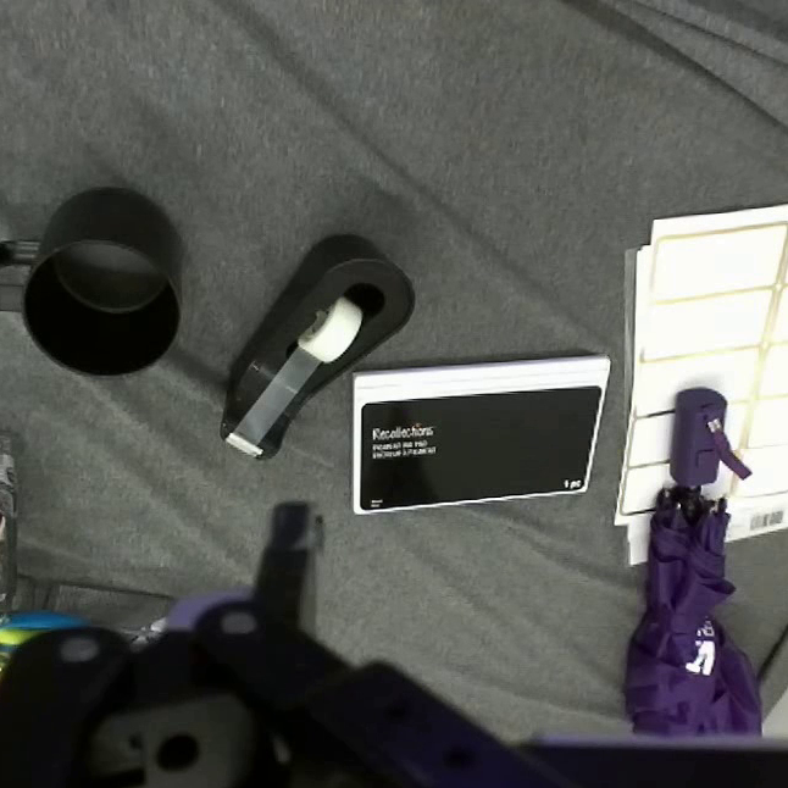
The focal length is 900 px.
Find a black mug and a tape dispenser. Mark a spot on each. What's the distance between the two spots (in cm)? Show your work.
Black mug: pixel (85, 278), depth ≈ 56.2 cm
Tape dispenser: pixel (345, 303), depth ≈ 58.2 cm
Difference across the image ≈ 16.2 cm
Depth difference = 58.2 − 56.2 = 2.0 cm
Total distance = √(difference across the image² + depth difference²) = √(16.2² + 2.0²) = 16.3 cm
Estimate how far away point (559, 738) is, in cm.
95.1
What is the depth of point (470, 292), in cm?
63.1
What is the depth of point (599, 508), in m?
0.77
